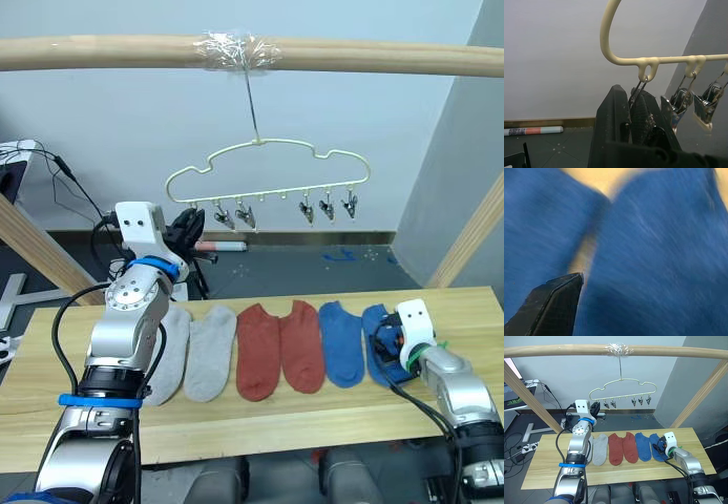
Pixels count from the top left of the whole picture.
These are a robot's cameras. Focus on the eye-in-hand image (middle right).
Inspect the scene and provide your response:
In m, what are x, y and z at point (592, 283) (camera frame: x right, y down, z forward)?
(-0.010, 0.014, 0.117)

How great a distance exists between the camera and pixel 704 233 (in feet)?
0.39

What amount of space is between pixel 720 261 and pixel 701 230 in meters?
0.02

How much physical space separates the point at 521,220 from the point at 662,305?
3.72 inches

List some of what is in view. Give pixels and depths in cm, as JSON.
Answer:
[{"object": "outer blue sock", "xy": [681, 273], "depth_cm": 11.0}]

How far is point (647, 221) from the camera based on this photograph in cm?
12.5

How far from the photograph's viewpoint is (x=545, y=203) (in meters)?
0.15

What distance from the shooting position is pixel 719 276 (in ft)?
0.35

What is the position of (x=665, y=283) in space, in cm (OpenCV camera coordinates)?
(2.1, 1.4, 10.8)

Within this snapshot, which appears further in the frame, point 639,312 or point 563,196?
point 563,196

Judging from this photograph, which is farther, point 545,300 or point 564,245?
point 564,245

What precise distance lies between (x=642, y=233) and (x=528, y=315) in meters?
0.07

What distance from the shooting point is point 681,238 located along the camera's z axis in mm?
119

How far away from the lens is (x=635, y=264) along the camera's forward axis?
11.5cm

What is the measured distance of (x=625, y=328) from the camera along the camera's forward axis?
0.10 metres

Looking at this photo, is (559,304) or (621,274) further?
(621,274)

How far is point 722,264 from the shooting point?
0.358 ft
